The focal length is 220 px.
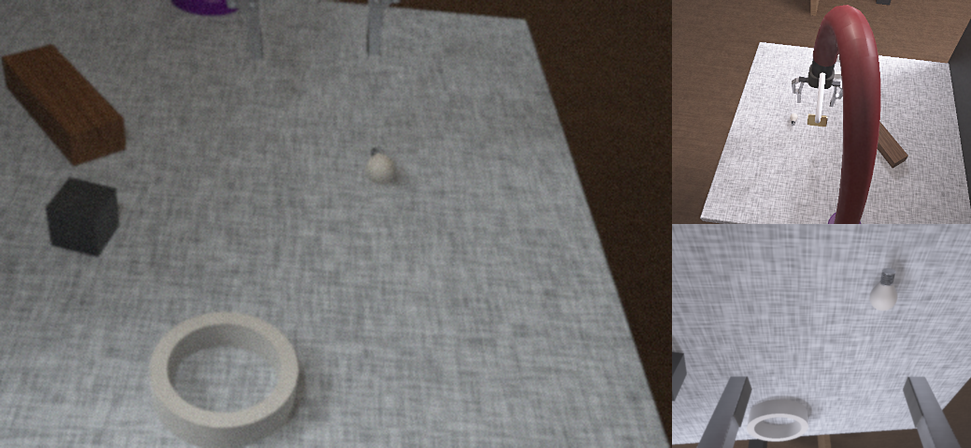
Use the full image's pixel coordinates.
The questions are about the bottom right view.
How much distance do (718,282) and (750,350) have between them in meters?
0.093

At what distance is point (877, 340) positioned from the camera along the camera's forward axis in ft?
0.888

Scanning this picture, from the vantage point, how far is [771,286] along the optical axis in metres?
0.207

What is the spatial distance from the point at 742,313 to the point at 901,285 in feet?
0.539

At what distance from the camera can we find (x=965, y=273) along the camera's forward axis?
0.217 m

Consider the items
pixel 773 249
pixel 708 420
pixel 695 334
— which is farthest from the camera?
pixel 708 420

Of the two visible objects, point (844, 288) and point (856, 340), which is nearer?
point (844, 288)

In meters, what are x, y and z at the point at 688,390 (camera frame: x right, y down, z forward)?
(-0.185, 0.076, 0.304)

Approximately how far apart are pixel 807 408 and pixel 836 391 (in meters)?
0.064

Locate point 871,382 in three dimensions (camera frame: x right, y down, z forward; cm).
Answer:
(7.5, 7.1, 33.2)

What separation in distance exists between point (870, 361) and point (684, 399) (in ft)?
0.894

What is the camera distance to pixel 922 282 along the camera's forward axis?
0.220 metres

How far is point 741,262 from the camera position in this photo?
7.43 inches

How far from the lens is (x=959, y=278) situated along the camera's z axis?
0.725 feet

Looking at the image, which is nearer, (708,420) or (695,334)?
(695,334)

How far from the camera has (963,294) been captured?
235mm

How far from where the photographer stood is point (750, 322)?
23.4 centimetres
